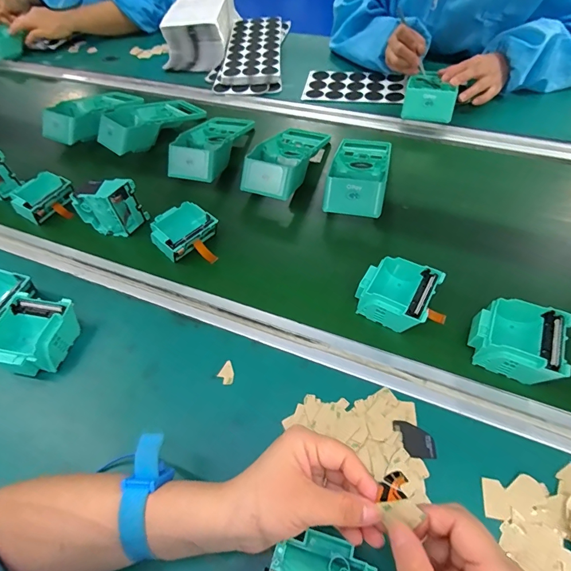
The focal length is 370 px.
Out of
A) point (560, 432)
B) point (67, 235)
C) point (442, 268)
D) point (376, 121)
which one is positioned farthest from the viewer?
point (376, 121)

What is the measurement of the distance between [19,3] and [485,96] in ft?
4.084

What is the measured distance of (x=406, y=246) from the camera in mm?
502

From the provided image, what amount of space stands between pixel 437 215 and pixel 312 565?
0.448m

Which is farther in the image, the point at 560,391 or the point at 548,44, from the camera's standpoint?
the point at 548,44

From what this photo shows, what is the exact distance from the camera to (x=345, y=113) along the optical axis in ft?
2.248

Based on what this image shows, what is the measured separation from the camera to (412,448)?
0.342m

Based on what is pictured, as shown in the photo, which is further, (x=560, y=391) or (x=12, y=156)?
(x=12, y=156)

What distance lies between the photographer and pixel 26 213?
57.6 centimetres

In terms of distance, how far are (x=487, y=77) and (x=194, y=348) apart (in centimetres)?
63.4

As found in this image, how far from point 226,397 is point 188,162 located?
0.358 m

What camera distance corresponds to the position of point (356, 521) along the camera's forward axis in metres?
0.236

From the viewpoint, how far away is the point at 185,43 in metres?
0.772

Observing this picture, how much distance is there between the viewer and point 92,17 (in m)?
0.986

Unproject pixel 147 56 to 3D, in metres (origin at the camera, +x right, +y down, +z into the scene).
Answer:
(-0.332, -0.549, 0.898)

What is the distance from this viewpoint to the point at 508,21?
66.9 cm

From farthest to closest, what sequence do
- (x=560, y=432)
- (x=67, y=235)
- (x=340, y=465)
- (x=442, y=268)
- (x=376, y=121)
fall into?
(x=376, y=121) > (x=67, y=235) > (x=442, y=268) > (x=560, y=432) > (x=340, y=465)

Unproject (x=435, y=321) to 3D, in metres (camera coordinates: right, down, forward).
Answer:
(0.171, 0.042, 0.427)

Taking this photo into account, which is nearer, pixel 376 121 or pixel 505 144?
pixel 505 144

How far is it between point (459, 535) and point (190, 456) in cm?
23.7

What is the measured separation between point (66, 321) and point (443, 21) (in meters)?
0.809

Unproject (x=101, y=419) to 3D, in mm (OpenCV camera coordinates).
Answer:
(-186, 136, 378)

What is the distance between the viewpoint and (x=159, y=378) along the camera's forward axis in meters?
0.397
